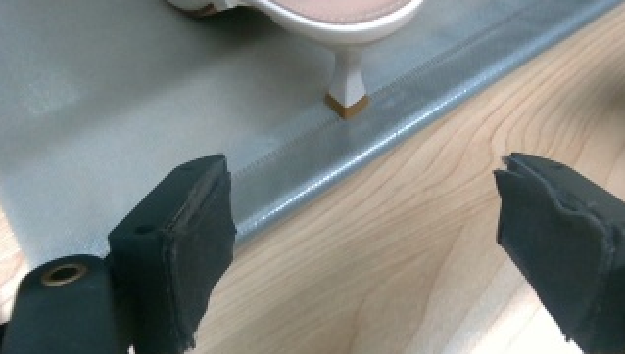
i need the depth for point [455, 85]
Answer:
8.2 inches.
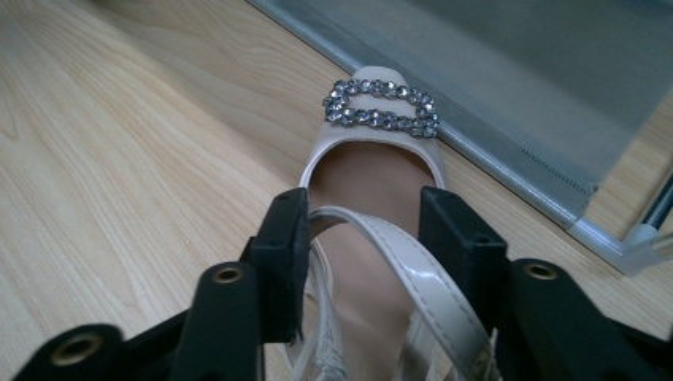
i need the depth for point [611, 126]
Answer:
8.4 inches.
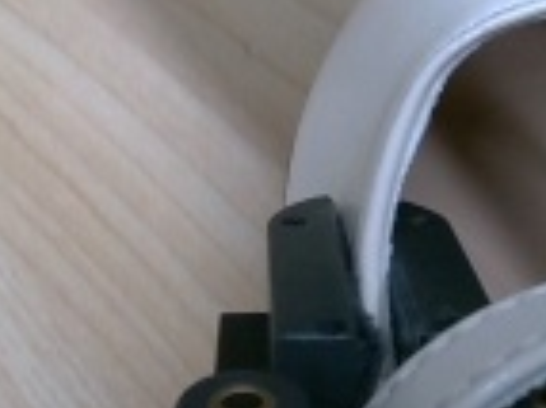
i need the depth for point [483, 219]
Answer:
6.3 inches.
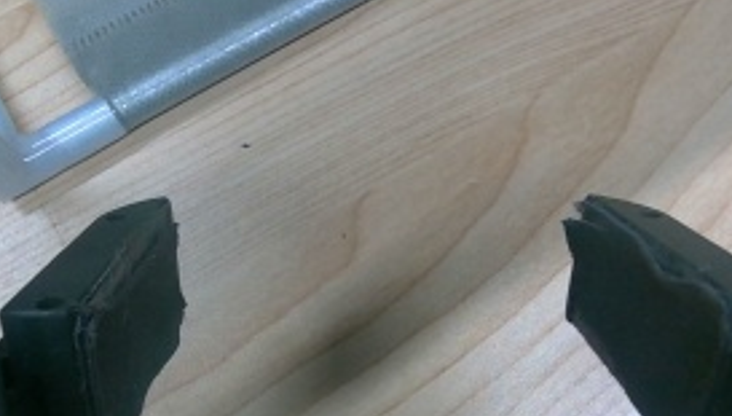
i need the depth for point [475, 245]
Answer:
5.8 inches.
